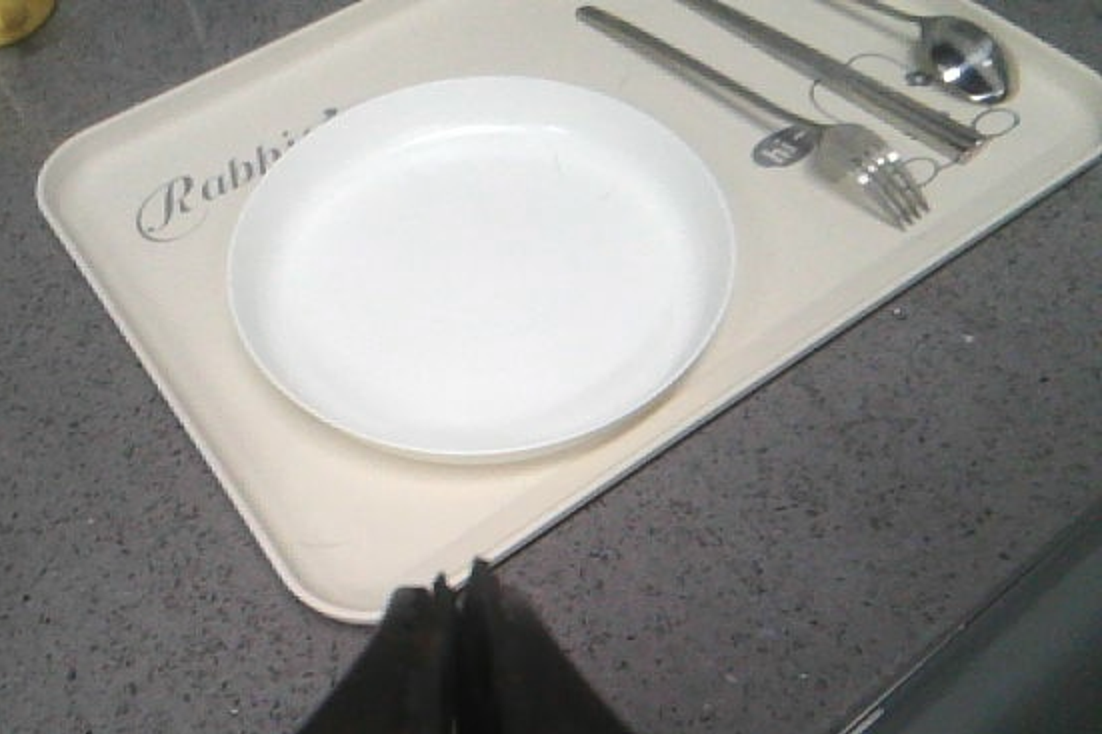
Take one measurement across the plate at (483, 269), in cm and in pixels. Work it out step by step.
Physical size ≈ 18.1 cm
Edges: (229, 269), (733, 269)
Size in the image = 733 - 229 = 504 px
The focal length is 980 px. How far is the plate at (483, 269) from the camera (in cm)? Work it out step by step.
Distance = focal length · physical size / size in the image = 980 · 18.1 / 504 = 35.2 cm
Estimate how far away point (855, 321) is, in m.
0.345
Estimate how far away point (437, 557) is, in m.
0.308
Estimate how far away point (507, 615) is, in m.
0.107
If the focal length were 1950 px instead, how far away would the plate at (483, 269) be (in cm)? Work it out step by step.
Distance = focal length · physical size / size in the image = 1950 · 18.1 / 504 = 70.0 cm
